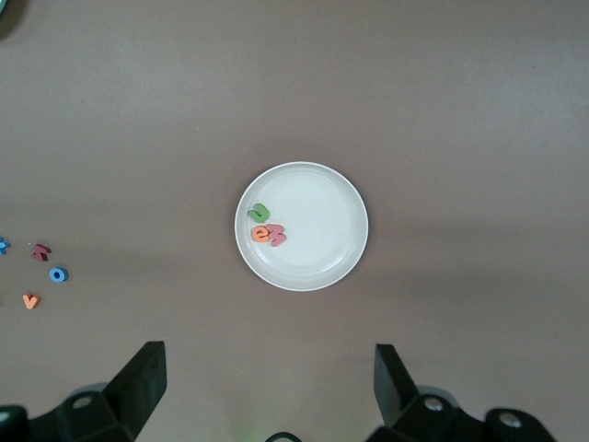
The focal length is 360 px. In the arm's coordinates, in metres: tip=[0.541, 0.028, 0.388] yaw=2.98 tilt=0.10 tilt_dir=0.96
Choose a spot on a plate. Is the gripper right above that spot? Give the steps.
Plate: at (317, 207)
Going straight down, the gripper lands at: (298, 209)
Gap right in the picture ≈ 0.030 m
Gap up in the picture ≈ 0.003 m
Picture right, in the arm's axes = (cos(yaw), sin(yaw)) = (cos(2.98), sin(2.98)) = (-0.987, 0.161)
Picture up, in the arm's axes = (-sin(yaw), cos(yaw)) = (-0.161, -0.987)
Move = gap right · picture right + gap up · picture up = 0.030 · (-0.987, 0.161) + 0.003 · (-0.161, -0.987) = (-0.030, 0.002) m
Target = tip + move = (0.541, 0.028) + (-0.030, 0.002) = (0.511, 0.030) m
Distance to move = √((-0.030)² + 0.002²) = 0.030 m
Lined up (within 0.02 m)? 0.030 ≥ 0.02, so no
